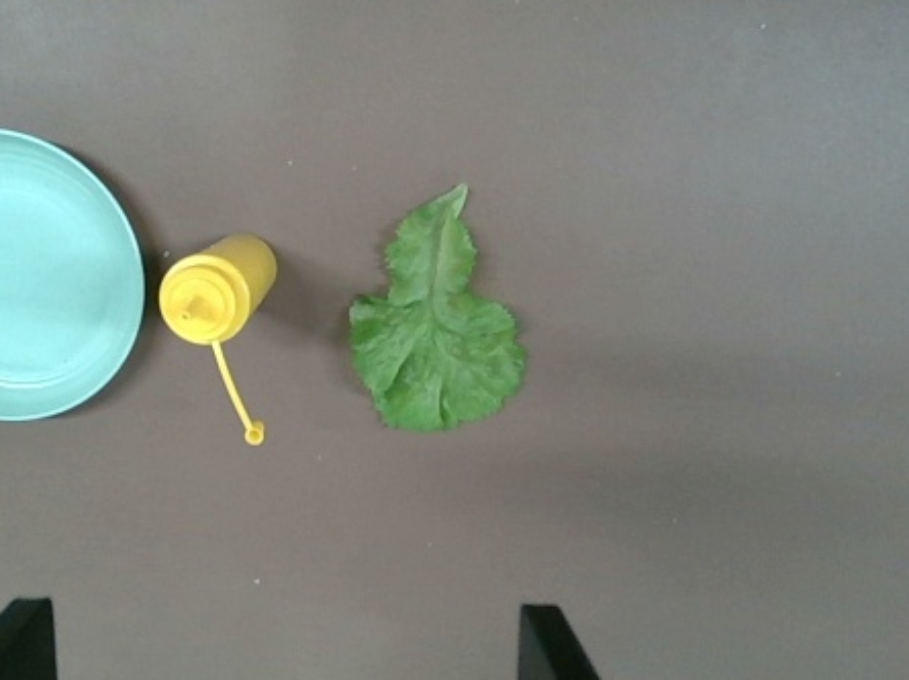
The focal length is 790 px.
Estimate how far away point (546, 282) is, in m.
0.544
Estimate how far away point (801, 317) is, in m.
0.545
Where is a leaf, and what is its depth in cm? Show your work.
Position in the image: (438, 323)
Endpoints: (394, 232), (464, 422)
Size in the image = sqrt((464 - 394)^2 + (422 - 232)^2) = 202 px
Real size ≈ 14.3 cm
Distance from the camera = focal length * real size / size in the image = 790 * 14.3 / 202 = 55.9 cm
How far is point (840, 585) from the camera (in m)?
0.590
